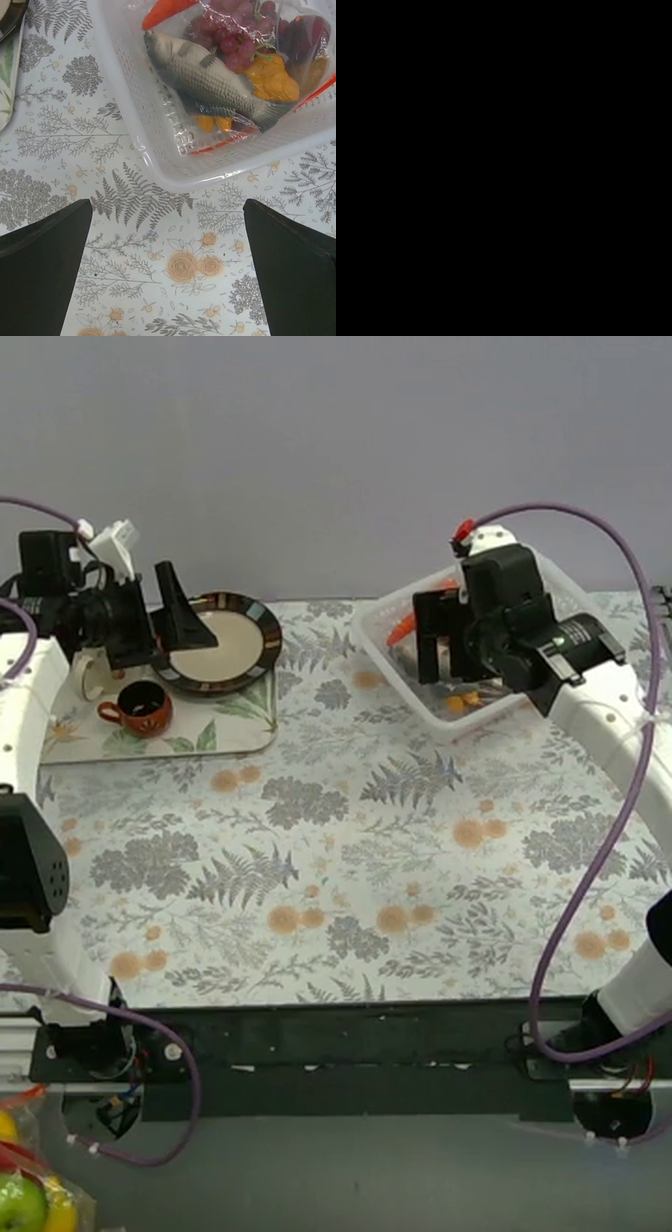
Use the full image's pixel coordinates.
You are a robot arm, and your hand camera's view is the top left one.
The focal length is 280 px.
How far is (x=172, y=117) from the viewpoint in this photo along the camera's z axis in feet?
1.321

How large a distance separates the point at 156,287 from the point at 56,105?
0.997 ft

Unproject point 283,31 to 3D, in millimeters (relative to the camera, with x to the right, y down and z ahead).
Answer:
(128, -152, 303)

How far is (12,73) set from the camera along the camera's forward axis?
0.405m

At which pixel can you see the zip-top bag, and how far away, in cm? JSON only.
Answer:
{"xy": [273, 42], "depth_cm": 30.6}

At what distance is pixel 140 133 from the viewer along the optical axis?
29.7 cm

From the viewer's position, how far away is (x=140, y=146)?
0.297 m

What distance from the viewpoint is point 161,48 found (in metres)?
0.334

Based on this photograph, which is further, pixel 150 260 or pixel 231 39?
pixel 150 260

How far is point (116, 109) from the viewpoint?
405 millimetres

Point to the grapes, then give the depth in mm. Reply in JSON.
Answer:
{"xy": [232, 36], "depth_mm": 309}

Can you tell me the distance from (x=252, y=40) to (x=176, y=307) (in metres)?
0.362

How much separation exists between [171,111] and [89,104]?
0.121 m

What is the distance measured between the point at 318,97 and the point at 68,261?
0.413 metres

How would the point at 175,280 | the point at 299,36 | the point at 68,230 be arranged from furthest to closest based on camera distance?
the point at 175,280
the point at 299,36
the point at 68,230

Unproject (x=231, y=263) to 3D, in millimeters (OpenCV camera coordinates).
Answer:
(91, 137, 393)

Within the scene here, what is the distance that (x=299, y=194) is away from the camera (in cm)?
39.6

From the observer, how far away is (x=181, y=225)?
0.396 metres

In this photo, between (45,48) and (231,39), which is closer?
(231,39)
